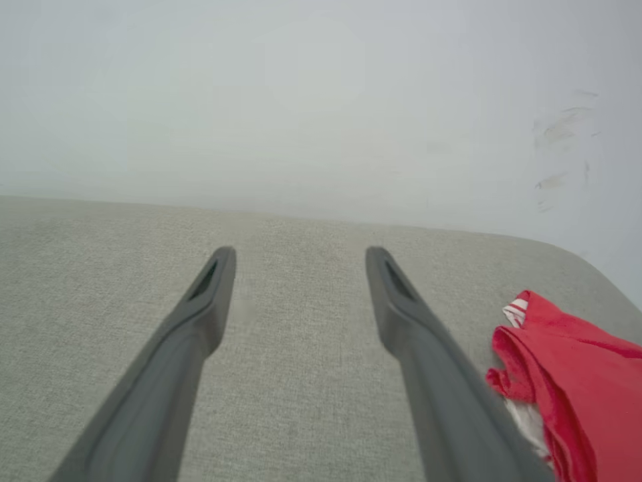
(1) Estimate how far from the lens the spot at pixel (x=600, y=207) is.
A. 122.6 centimetres
B. 59.2 centimetres
Solution: B. 59.2 centimetres
(2) From this vantage point, how far off is the spot at pixel (x=161, y=223)?
A. 19.9 centimetres
B. 41.5 centimetres
Solution: B. 41.5 centimetres
(3) How far off is the spot at pixel (x=600, y=207) from the spot at pixel (x=59, y=77)?
A. 45.6 centimetres
B. 67.4 centimetres
C. 99.6 centimetres
D. 147.3 centimetres
Solution: C. 99.6 centimetres
(4) Which is the far one, the spot at pixel (x=474, y=395) or the spot at pixel (x=412, y=128)?
A. the spot at pixel (x=412, y=128)
B. the spot at pixel (x=474, y=395)
Solution: A. the spot at pixel (x=412, y=128)
(5) Tell me how far into the scene the spot at pixel (x=536, y=287) sits, measured from the camera.
A. 105.3 centimetres
B. 73.4 centimetres
C. 35.7 centimetres
D. 51.2 centimetres
Solution: C. 35.7 centimetres
(6) What's the depth of the spot at pixel (x=118, y=229) in this frame?
A. 76.9 centimetres
B. 39.2 centimetres
C. 20.0 centimetres
Solution: B. 39.2 centimetres
